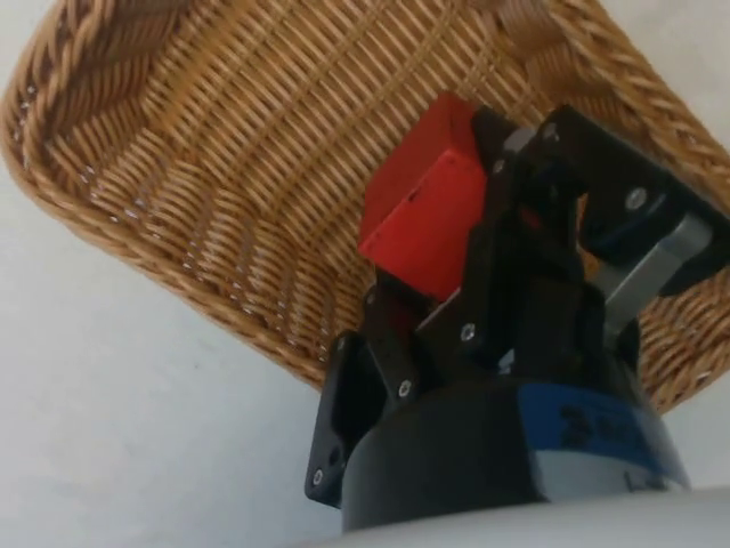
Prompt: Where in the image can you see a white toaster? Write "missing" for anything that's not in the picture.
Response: missing

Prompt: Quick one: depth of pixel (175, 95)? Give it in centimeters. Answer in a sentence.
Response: Relative to the camera, pixel (175, 95) sits at a depth of 29.1 cm.

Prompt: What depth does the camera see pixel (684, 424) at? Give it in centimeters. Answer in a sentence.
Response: The z-distance from the camera to pixel (684, 424) is 41.8 cm.

